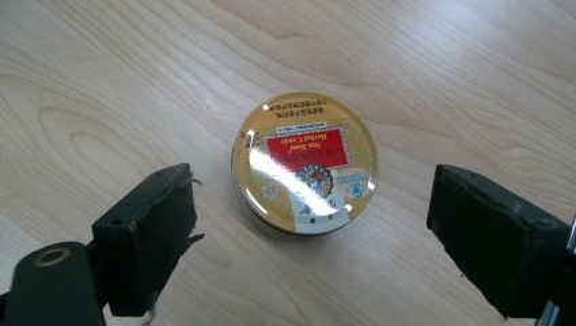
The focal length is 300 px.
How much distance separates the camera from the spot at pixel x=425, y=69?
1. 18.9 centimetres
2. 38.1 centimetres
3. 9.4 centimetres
1
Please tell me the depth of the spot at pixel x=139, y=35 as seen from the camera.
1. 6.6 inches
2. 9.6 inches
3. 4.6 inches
1
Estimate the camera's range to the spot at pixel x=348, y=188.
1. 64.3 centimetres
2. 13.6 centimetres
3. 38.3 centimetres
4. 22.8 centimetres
2
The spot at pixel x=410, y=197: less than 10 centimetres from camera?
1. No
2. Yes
1
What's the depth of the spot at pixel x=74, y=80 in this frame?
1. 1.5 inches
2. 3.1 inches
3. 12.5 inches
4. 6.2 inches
4
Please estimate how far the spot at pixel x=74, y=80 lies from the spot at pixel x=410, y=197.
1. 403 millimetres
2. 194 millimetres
2
